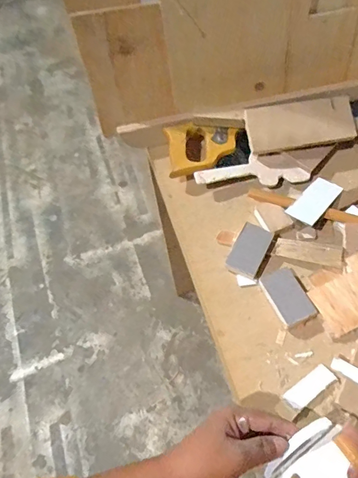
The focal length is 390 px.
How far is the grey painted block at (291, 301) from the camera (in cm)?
50.6
